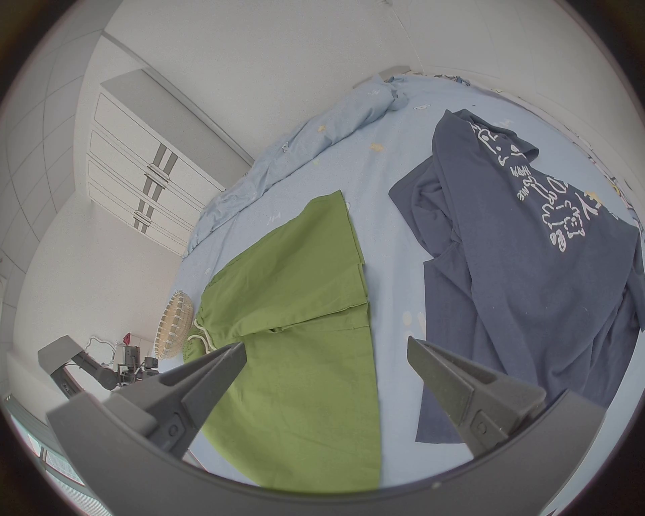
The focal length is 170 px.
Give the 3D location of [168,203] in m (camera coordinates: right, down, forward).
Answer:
(-1.490, -0.532, 1.307)

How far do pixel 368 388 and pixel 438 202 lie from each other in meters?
0.250

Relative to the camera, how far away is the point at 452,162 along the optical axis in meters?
0.201

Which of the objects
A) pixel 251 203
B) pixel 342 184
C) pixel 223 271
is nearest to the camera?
pixel 342 184

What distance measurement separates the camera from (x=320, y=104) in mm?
1134

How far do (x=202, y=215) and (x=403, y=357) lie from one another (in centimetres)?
141.5

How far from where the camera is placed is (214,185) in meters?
1.220

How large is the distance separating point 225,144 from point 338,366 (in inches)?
75.61

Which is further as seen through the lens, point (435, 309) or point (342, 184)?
point (342, 184)

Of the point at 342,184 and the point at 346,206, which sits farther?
the point at 342,184

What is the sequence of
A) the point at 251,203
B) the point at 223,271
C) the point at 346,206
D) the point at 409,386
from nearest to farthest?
the point at 409,386
the point at 346,206
the point at 223,271
the point at 251,203

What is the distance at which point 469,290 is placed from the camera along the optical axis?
0.143m

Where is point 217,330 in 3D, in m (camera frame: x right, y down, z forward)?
(-0.213, 0.147, 0.308)

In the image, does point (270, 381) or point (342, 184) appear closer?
point (270, 381)

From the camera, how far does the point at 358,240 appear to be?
0.271 metres

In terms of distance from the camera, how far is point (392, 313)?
0.190 m

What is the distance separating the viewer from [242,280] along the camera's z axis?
331 mm

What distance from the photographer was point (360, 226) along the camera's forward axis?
0.282m

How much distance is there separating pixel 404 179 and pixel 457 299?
214mm

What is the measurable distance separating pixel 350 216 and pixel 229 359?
28.5cm

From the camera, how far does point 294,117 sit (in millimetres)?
1226

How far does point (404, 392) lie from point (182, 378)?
19.0cm

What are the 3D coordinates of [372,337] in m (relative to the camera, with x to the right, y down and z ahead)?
(0.059, 0.092, 0.188)
